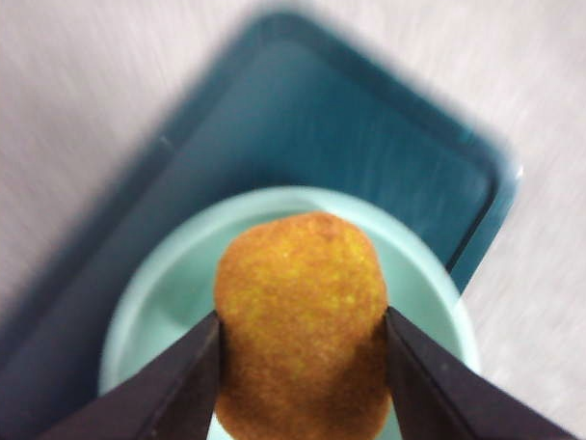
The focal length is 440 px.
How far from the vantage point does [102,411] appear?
0.077 meters

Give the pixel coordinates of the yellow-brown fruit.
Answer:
(303, 324)

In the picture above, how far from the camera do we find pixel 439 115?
0.221 metres

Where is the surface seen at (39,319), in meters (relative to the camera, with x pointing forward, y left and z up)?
(0.190, 0.107, -0.042)

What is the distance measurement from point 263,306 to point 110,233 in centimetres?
11.3

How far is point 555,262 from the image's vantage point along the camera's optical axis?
0.703 ft

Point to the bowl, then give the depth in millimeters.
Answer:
(164, 293), 157 millimeters

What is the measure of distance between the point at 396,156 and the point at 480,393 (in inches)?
5.98

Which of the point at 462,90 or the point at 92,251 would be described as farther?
the point at 462,90

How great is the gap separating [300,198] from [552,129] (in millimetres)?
159

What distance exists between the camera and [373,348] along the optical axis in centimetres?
11.6

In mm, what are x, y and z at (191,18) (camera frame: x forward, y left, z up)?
(226, 52, 103)

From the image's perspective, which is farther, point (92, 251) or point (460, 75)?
point (460, 75)

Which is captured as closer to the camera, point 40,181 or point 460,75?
point 40,181

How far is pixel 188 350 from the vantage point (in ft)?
0.322

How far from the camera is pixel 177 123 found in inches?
8.33

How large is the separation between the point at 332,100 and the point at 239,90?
0.153ft

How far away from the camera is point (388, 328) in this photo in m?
0.109

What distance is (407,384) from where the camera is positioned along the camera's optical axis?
97 millimetres

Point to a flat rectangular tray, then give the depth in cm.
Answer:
[307, 120], 21.7 cm
